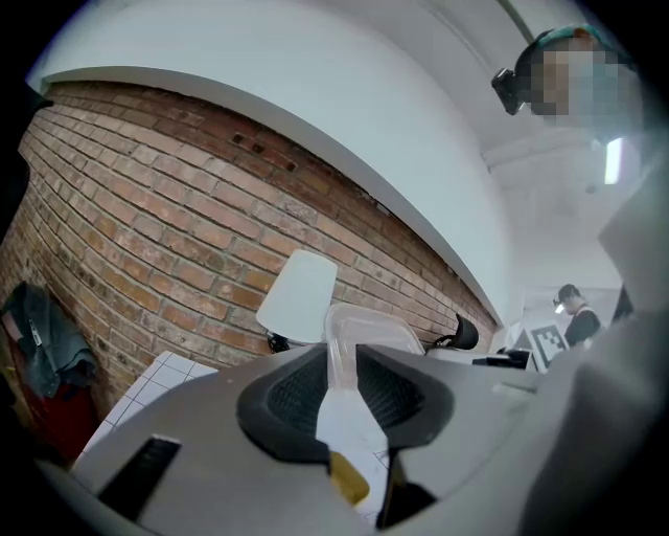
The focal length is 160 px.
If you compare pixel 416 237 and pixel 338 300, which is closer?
pixel 338 300

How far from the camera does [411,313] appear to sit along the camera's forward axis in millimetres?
678

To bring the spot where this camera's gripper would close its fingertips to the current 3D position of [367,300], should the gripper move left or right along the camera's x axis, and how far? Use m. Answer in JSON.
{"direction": "right", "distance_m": 0.106}

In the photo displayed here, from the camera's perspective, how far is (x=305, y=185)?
0.456 m

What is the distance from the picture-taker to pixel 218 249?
35.5cm

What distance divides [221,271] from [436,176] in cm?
84.9

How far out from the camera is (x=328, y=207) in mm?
491

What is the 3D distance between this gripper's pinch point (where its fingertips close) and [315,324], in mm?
212

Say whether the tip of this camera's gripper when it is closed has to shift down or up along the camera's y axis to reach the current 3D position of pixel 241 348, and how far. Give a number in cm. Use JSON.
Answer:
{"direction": "down", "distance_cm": 17.1}

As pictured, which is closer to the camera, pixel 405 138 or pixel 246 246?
pixel 246 246

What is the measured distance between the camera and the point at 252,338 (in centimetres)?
39.1

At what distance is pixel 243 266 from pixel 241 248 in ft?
0.156

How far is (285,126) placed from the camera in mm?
336

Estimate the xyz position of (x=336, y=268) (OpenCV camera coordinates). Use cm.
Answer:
(0.0, 0.2, 35.1)

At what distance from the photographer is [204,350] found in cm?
32.8

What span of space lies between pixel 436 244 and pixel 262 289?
2.301 ft

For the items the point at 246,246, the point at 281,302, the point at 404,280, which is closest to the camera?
the point at 281,302

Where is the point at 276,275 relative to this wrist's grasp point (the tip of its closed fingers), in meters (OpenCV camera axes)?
(-0.174, -0.031, 0.314)

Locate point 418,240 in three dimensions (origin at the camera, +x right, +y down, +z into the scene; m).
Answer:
(0.391, -0.131, 0.693)

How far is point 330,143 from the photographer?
36.1 centimetres

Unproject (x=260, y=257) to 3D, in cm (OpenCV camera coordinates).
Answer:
(-20.5, -2.9, 40.5)

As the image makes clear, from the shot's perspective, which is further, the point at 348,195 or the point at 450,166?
the point at 450,166

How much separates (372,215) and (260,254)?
413mm

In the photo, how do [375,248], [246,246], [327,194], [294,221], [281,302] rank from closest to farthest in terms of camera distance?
[281,302] → [246,246] → [294,221] → [327,194] → [375,248]

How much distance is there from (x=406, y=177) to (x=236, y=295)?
626mm

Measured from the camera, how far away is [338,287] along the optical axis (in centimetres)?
50.9

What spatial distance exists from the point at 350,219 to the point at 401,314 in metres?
0.458
